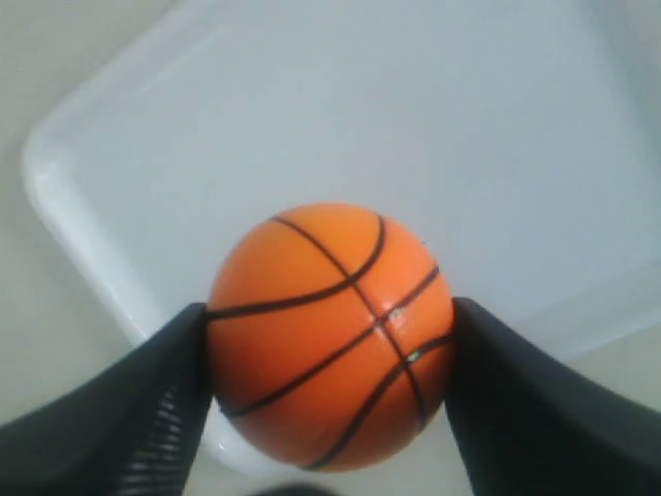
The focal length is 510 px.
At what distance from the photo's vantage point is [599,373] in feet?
0.704

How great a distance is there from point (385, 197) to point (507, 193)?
4.8 cm

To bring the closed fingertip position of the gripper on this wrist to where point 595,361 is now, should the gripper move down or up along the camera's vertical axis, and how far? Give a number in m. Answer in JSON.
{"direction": "down", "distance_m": 0.025}

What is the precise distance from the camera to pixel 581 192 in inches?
7.75

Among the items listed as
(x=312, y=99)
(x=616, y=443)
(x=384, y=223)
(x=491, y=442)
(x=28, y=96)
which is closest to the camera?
(x=616, y=443)

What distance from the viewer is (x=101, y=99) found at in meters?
0.228

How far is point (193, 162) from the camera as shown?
22.8 centimetres

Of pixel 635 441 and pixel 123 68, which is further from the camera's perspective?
pixel 123 68

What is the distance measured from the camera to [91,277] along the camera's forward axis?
252 millimetres

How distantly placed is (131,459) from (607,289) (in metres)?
0.193

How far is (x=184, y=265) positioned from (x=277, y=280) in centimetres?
15.3

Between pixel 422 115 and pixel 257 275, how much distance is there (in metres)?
0.122

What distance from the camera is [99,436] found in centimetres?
6.2

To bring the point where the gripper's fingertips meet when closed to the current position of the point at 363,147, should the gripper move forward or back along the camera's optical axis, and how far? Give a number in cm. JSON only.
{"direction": "forward", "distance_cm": 9.0}

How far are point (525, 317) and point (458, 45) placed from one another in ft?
0.372

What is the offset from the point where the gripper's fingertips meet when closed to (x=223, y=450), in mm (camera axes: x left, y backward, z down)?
(56, -145, 84)

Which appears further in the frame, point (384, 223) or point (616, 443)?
point (384, 223)

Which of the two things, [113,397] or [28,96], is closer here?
[113,397]

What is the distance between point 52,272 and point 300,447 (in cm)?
21.3

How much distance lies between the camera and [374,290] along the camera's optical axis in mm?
100

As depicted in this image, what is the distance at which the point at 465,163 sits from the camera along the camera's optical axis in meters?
0.203

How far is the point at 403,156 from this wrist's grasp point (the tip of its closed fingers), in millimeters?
110

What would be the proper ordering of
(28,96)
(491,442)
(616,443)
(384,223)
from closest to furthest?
(616,443), (491,442), (384,223), (28,96)

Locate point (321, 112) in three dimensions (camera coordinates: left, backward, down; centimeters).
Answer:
(0.3, -20.9, -4.6)

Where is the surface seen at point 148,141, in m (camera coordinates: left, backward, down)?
(0.081, -0.230, -0.038)

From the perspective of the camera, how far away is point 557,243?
204 millimetres

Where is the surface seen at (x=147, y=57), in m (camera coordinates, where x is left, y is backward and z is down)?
(0.077, -0.217, -0.071)
